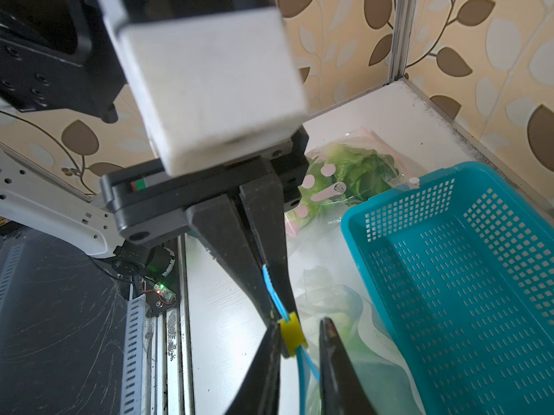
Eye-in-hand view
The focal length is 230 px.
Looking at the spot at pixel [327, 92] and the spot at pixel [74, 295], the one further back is the spot at pixel [327, 92].
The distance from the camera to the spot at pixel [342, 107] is 654 mm.
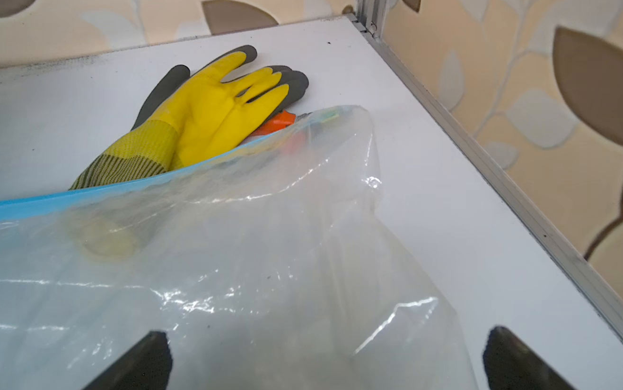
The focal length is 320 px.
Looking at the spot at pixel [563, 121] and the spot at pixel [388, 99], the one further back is the spot at pixel [388, 99].
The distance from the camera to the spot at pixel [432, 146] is 329 mm.
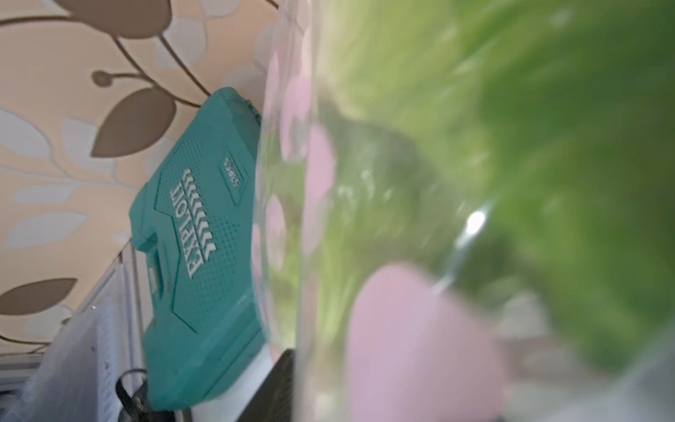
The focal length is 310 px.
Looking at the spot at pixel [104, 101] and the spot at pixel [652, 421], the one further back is the spot at pixel [104, 101].
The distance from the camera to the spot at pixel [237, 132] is 289 mm.
